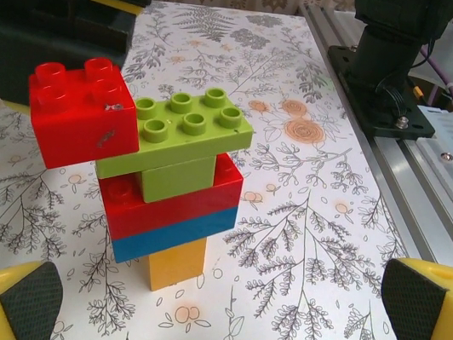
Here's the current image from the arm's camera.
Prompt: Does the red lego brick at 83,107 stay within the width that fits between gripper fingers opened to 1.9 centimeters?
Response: no

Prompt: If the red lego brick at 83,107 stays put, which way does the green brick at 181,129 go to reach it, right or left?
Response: left

